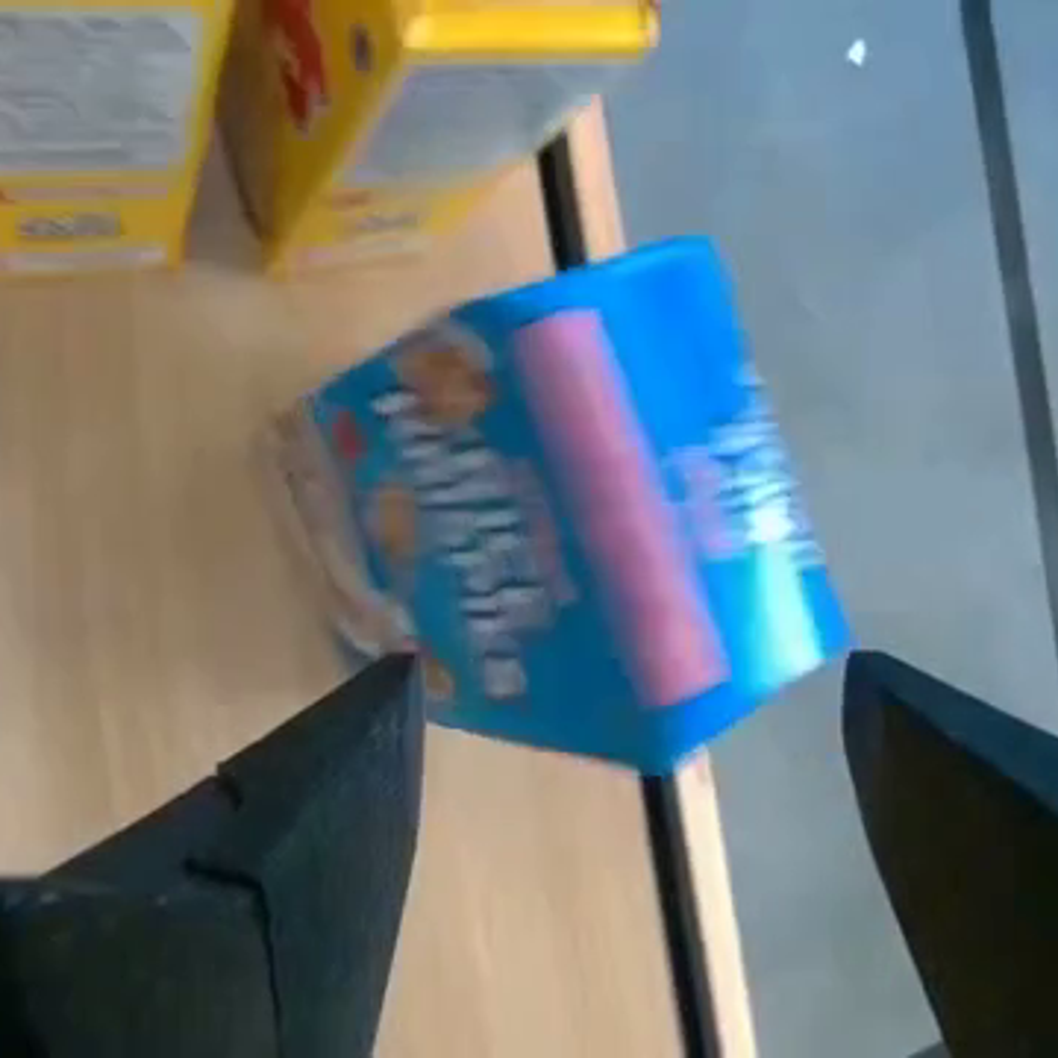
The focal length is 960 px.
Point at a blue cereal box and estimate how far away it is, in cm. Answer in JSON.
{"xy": [612, 562], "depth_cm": 12.5}
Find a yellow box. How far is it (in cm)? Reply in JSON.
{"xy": [45, 92], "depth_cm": 12.8}
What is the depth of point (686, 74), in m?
1.38
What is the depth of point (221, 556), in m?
0.22
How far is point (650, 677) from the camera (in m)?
0.12
